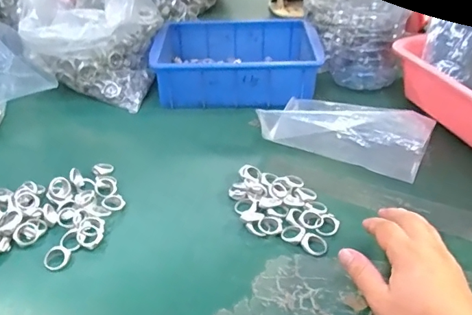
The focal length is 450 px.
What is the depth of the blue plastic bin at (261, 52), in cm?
70.2
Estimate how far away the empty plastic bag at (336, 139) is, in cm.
55.3
